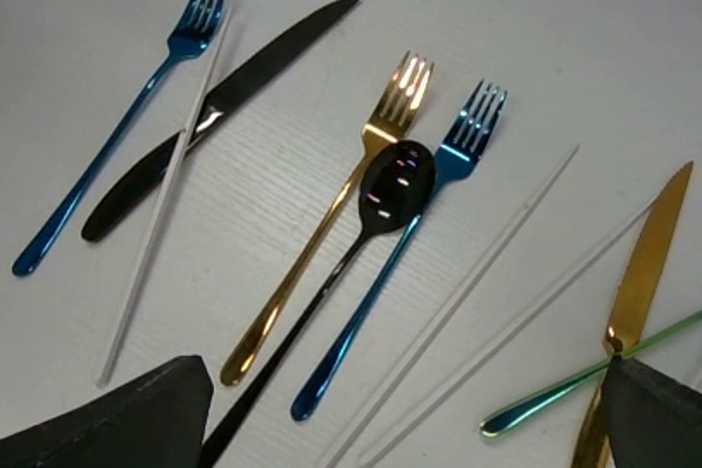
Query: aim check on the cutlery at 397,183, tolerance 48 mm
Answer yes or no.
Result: no
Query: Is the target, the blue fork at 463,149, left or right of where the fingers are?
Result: Right, I think.
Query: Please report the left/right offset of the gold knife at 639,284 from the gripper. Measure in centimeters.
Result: It's 12.8 cm to the right.
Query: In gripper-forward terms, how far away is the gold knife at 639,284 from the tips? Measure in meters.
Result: 0.157 m.
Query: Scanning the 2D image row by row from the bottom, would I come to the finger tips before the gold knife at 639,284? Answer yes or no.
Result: Yes.
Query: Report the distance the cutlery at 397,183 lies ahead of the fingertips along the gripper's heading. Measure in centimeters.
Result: Roughly 19.4 cm ahead of the tips.
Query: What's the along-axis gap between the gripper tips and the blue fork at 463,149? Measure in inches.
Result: Estimated 9.0 in.
